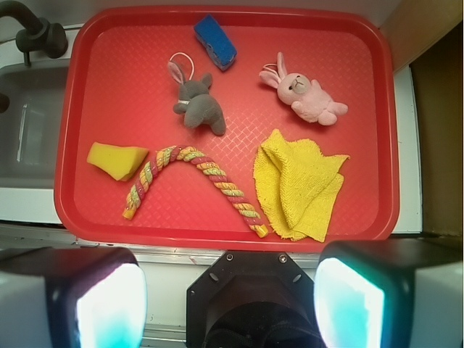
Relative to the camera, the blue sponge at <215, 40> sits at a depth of 0.285 m.
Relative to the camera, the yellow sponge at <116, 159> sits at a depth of 0.266 m.
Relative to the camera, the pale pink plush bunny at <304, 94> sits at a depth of 0.266 m.
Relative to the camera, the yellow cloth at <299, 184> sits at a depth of 0.262 m.
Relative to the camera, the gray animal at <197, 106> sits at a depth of 0.252 m.
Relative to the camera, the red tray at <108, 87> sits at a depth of 0.305 m.
